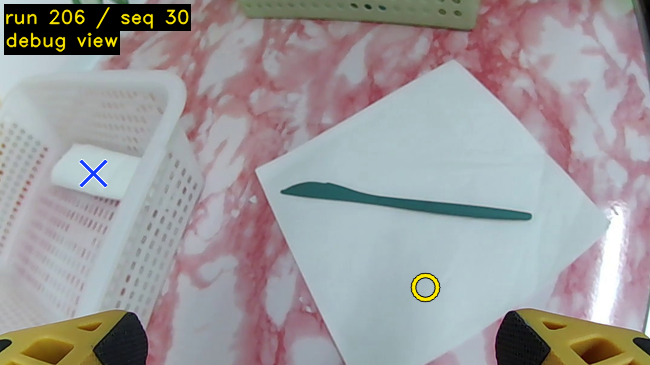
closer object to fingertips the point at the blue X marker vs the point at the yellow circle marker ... the point at the yellow circle marker
